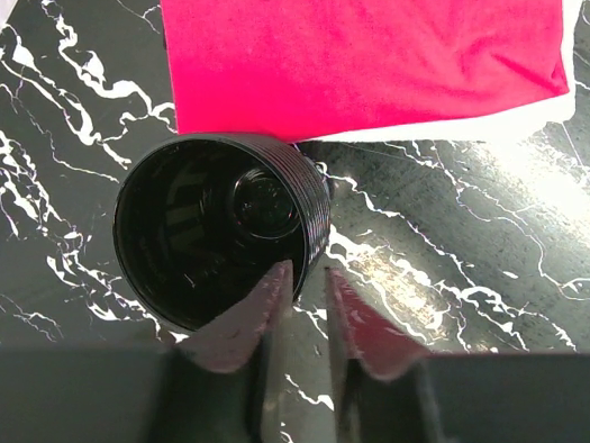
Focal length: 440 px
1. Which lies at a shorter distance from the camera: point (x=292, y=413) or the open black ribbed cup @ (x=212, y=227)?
Should be the open black ribbed cup @ (x=212, y=227).
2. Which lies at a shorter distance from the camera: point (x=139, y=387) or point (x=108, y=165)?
Should be point (x=139, y=387).
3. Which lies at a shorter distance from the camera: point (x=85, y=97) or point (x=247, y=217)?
Should be point (x=247, y=217).
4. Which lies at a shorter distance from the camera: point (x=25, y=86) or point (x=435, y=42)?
Should be point (x=435, y=42).
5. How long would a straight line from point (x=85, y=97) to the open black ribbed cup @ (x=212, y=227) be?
18.1 centimeters
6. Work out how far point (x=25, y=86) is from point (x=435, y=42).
31.3 centimeters or so.
